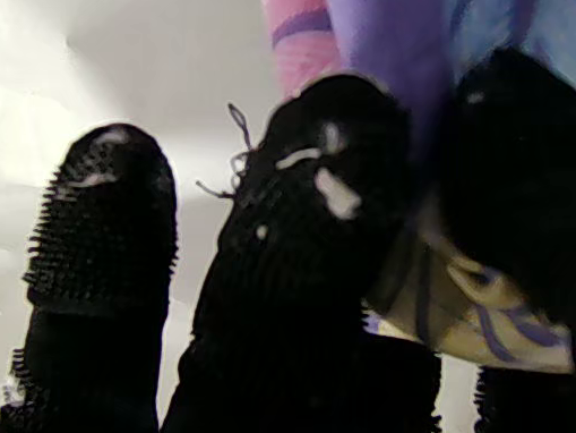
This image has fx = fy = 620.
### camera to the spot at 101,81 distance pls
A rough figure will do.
57 cm.

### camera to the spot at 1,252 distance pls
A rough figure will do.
63 cm.

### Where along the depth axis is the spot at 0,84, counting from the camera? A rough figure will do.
53 cm.

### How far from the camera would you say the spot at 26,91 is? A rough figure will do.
54 cm.

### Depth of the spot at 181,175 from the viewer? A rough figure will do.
68 cm.

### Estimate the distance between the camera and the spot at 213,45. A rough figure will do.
64 cm.

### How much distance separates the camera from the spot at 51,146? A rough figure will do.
59 cm.

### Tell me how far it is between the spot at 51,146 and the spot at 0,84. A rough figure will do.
8 cm.

